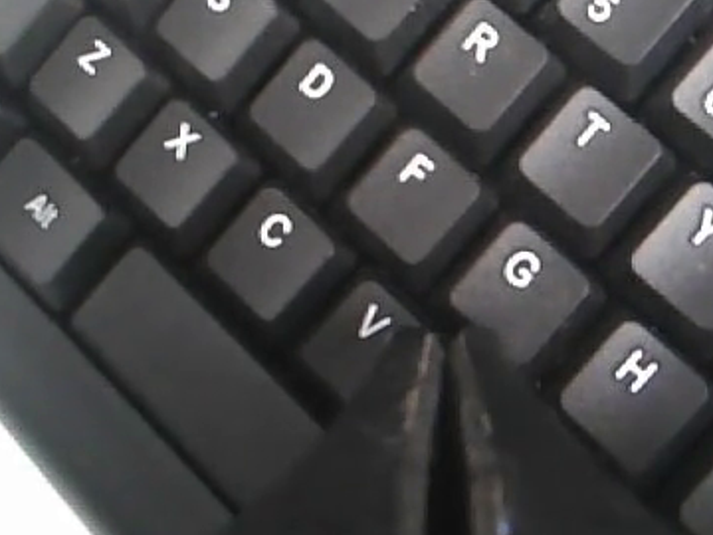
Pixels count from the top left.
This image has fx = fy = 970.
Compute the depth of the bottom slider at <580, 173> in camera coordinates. Not visible
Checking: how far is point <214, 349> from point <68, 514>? Around 4.5 centimetres
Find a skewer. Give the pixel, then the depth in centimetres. Skewer not found
